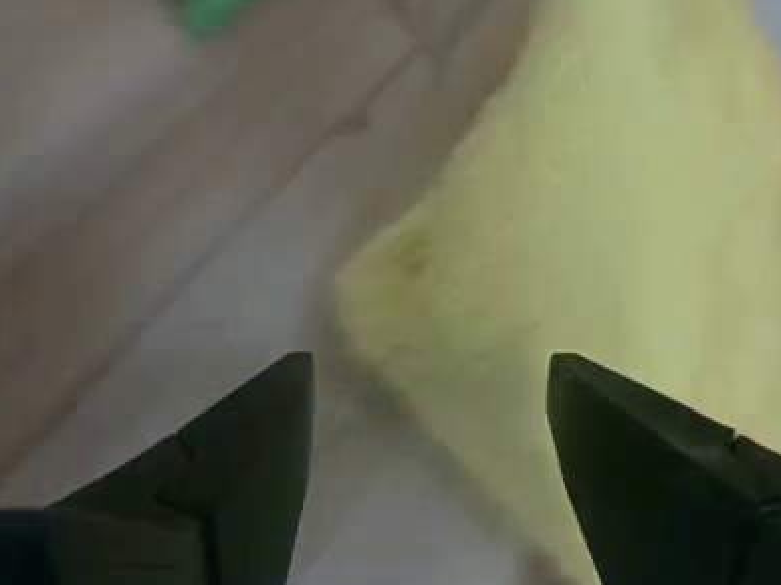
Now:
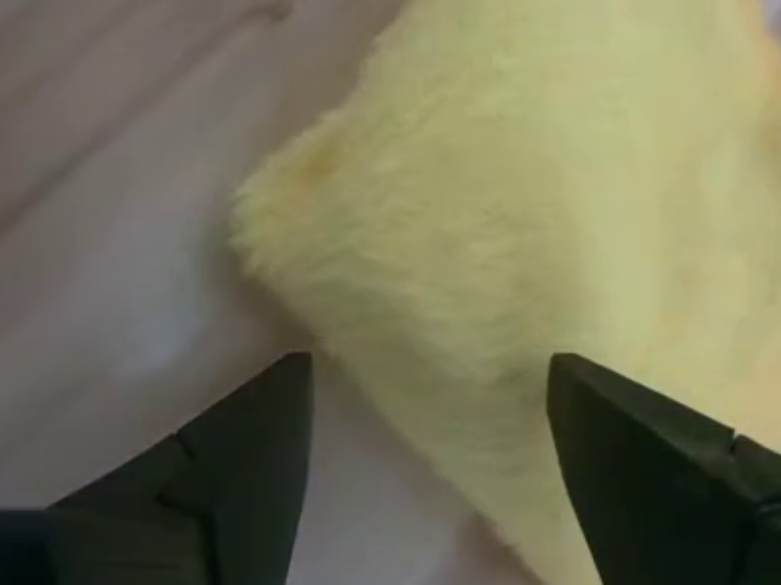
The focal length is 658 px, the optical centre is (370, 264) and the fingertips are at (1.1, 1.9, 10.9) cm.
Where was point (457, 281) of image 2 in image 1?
[517, 348]
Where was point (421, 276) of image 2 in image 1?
[488, 343]
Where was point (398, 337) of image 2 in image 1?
[466, 390]
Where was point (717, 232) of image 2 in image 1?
[748, 291]
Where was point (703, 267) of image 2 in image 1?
[736, 324]
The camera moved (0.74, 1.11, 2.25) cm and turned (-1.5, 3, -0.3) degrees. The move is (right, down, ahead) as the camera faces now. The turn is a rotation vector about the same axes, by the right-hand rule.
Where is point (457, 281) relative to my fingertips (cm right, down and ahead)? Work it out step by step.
In image 1: (517, 348)
Lens distortion: small
Without the rotation = (517, 348) rotated by (1.5, -3, 0.3) degrees = (480, 330)
Shift in y = 330 - 281 = 49 px
Pixels from centre = 330 - 264 = 66 px
Depth = (focal length * move down - pixels from centre * move ahead) / shift = (658 * 1.11 - 66 * 2.25) / 49 = (730.38 - 148.5) / 49 = 581.88 / 49 = 11.9 cm
Right of the camera = (x - centre x) * depth / focal length = (457 - 370) * 11.9 / 658 = 1.6 cm
Down from the camera = (y - centre y) * depth / focal length = (281 - 264) * 11.9 / 658 = 0.3 cm
Offset = (right, down, depth) - fingertips = (1.6, 0.3, 11.9) - (1.1, 1.9, 10.9) = (0.5, -1.6, 1.0) cm
Between the fingers? maybe
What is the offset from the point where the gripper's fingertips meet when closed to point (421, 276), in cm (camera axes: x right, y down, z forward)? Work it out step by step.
In image 1: (488, 343)
Lens distortion: small
Without the rotation = (488, 343) rotated by (1.5, -3, 0.3) degrees = (452, 326)
Shift in y = 326 - 276 = 50 px
Pixels from centre = 326 - 264 = 62 px
Depth = (focal length * move down - pixels from centre * move ahead) / shift = (658 * 1.11 - 62 * 2.25) / 50 = (730.38 - 139.5) / 50 = 590.88 / 50 = 11.8 cm
Right of the camera = (x - centre x) * depth / focal length = (421 - 370) * 11.8 / 658 = 0.9 cm
Down from the camera = (y - centre y) * depth / focal length = (276 - 264) * 11.8 / 658 = 0.2 cm
Offset = (right, down, depth) - fingertips = (0.9, 0.2, 11.8) - (1.1, 1.9, 10.9) = (-0.2, -1.7, 0.9) cm
Between the fingers? maybe
